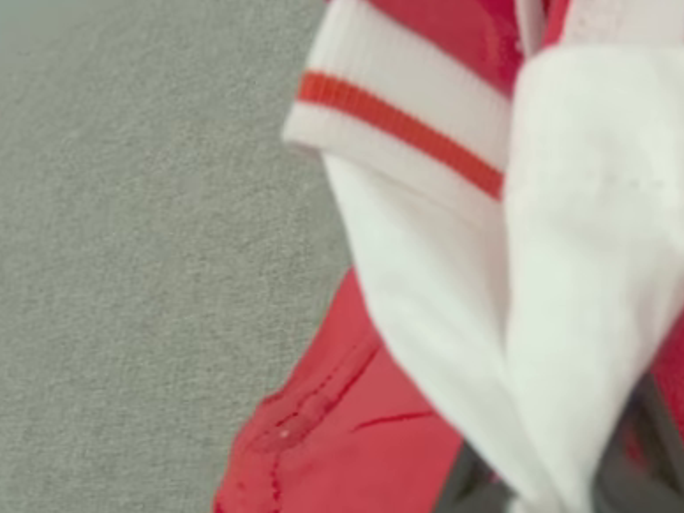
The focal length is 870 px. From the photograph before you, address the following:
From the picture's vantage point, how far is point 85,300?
31.5 centimetres

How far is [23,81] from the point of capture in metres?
0.45

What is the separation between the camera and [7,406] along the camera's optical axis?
31.9 centimetres

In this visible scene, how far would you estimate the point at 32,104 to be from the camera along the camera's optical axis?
429 mm

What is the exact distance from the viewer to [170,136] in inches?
12.91

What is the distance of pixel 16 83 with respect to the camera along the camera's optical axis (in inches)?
17.84

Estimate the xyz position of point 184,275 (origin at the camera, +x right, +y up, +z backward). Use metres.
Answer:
(-0.046, -0.006, -0.282)

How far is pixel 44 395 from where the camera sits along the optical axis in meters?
0.31

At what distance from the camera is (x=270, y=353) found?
239 millimetres

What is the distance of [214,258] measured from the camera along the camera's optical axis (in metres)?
0.28

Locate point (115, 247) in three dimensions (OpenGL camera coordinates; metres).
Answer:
(-0.074, 0.002, -0.318)
